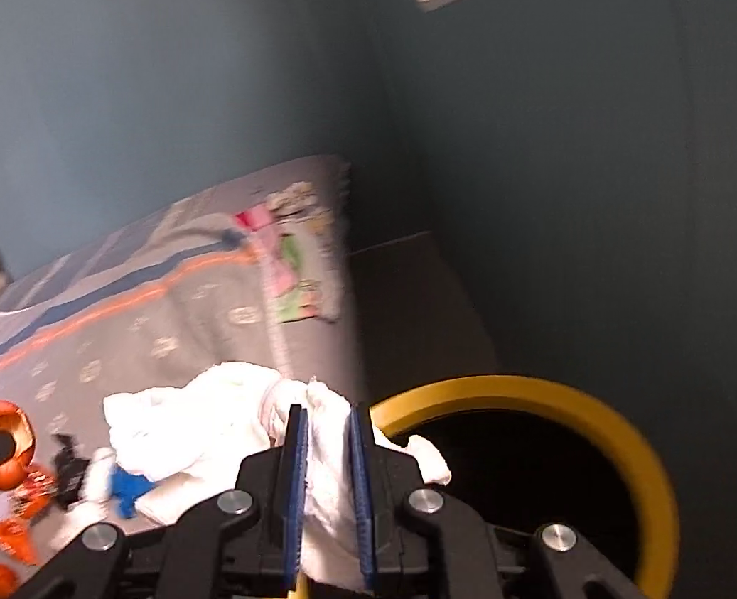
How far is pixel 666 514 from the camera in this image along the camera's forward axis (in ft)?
0.663

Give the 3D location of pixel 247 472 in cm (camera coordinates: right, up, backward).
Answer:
(-2.6, -3.8, -8.9)

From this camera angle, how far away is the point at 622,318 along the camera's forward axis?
16.16 inches

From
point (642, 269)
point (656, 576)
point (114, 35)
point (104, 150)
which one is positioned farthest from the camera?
point (104, 150)

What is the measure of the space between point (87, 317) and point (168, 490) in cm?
91.4

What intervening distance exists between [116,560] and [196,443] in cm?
7.1

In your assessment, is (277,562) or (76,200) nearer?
(277,562)

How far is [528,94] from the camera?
47.3 cm

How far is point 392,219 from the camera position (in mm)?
1844

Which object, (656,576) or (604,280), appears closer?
(656,576)

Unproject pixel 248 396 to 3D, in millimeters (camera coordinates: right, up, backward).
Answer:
(-41, -34, -145)

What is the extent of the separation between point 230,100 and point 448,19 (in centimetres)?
114.6

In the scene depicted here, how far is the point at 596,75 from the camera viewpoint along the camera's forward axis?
31.3 cm

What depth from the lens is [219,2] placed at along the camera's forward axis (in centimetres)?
130.9

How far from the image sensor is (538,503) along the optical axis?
33.4cm

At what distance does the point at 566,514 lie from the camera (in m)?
0.309

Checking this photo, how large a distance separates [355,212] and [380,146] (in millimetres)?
305

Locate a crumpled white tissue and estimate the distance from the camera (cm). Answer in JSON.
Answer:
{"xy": [212, 421], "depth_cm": 13.5}

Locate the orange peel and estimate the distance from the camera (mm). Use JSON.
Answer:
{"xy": [0, 476], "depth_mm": 195}

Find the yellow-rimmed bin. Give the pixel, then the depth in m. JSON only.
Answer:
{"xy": [638, 449], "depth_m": 0.249}
